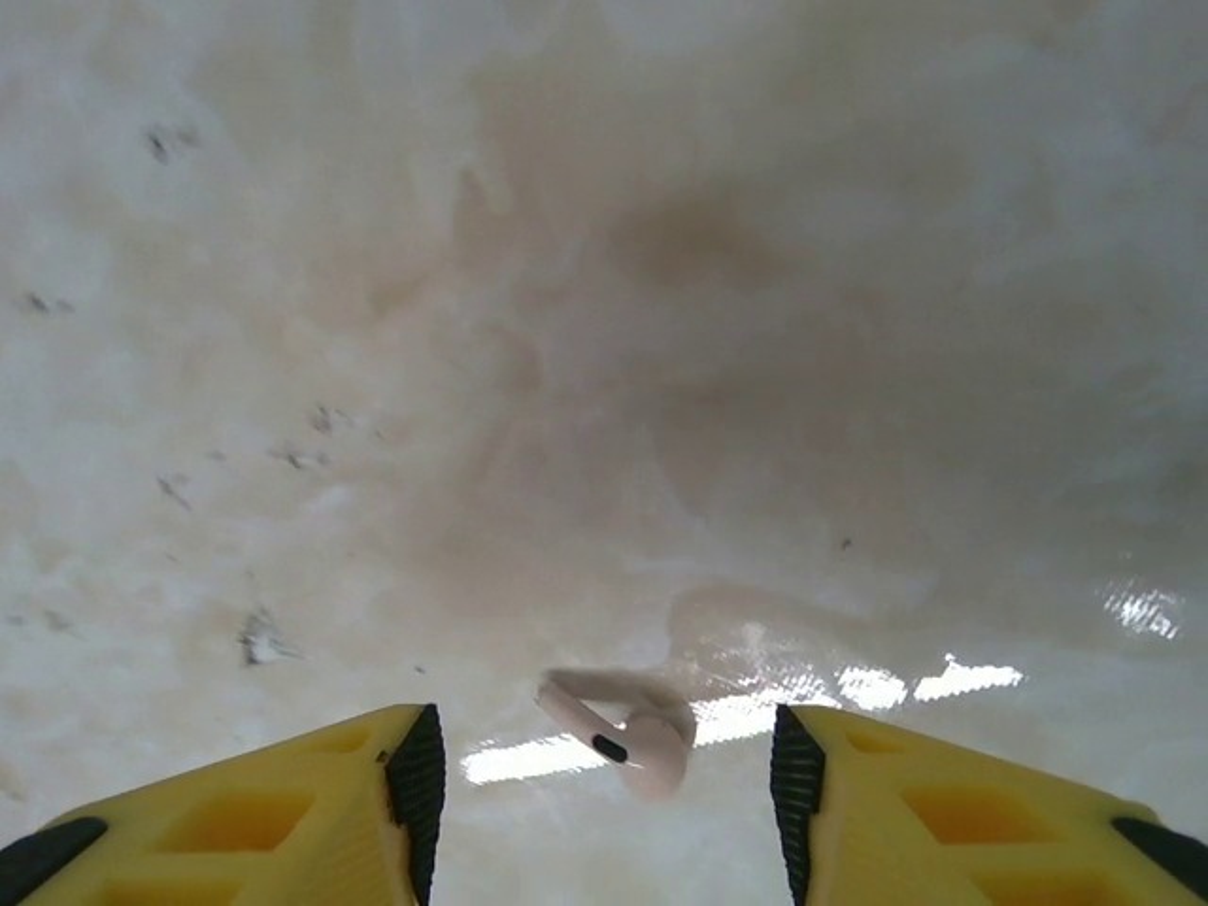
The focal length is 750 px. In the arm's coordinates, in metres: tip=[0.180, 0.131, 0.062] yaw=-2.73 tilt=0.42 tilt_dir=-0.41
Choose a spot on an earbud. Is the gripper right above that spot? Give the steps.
Earbud: at (648, 746)
Going straight down, the gripper lands at: (688, 603)
Error right in the image ≈ -0.008 m
Error up in the image ≈ -0.031 m
Image right, in the arm's axes = (cos(yaw), sin(yaw)) = (cos(-2.73), sin(-2.73)) = (-0.916, -0.400)
Image up, in the arm's axes = (-sin(yaw), cos(yaw)) = (0.400, -0.916)
Move = error right × image right + error up × image up = -0.008 × (-0.916, -0.400) + (-0.031) × (0.400, -0.916) = (-0.005, 0.032) m
New position = tip + move = (0.180, 0.131) + (-0.005, 0.032) = (0.175, 0.163) m
Length of the move = √((-0.005)² + 0.032²) = 0.032 m
Lined up (within 0.02 m)? 0.032 ≥ 0.02, so no
